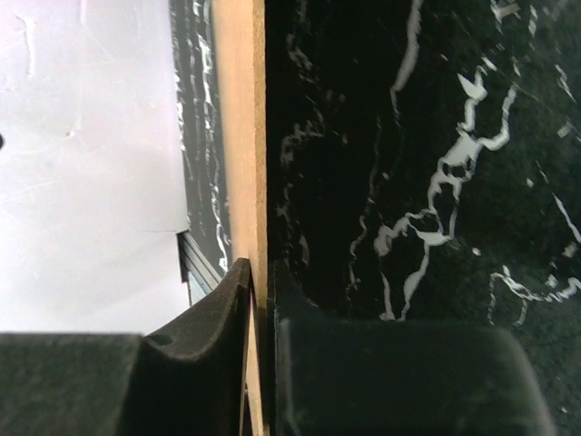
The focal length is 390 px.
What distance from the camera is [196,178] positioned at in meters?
0.482

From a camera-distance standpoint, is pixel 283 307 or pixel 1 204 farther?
pixel 1 204

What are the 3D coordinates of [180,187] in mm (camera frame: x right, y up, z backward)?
(-157, 43, -558)

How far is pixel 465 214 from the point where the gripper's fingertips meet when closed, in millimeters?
96

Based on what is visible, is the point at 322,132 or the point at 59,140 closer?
the point at 322,132

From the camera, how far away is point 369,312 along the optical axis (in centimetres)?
25.2

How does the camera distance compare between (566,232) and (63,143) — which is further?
(63,143)

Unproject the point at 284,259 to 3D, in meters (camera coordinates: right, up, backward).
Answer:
(-0.005, -0.035, -0.334)

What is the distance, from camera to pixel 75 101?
1.448ft

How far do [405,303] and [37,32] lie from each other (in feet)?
1.443

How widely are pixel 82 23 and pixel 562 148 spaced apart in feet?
1.502

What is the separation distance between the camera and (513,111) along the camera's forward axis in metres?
0.150

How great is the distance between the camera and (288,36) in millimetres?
259

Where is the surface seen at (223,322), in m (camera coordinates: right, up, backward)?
(-0.015, -0.023, -0.086)

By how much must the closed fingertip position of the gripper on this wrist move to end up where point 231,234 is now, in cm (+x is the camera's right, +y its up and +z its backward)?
(-5.3, 0.1, -27.6)

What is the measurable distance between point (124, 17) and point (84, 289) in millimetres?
362

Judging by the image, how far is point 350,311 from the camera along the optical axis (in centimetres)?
26.9

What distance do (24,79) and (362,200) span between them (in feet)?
1.287

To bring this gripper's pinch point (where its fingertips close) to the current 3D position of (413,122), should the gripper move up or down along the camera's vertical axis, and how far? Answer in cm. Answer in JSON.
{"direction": "up", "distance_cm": 6.5}

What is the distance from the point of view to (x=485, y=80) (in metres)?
0.157

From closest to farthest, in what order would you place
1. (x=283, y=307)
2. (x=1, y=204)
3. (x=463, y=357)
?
(x=463, y=357) < (x=283, y=307) < (x=1, y=204)

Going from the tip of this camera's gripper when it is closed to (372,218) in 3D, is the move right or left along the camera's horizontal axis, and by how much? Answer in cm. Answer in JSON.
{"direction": "right", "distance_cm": 5.9}

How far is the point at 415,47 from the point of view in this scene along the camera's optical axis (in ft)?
0.591

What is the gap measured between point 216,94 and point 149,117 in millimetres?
158

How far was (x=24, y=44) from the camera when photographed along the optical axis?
0.396m

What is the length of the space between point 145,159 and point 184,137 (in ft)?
0.225

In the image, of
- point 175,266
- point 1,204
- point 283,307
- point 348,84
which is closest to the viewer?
point 283,307
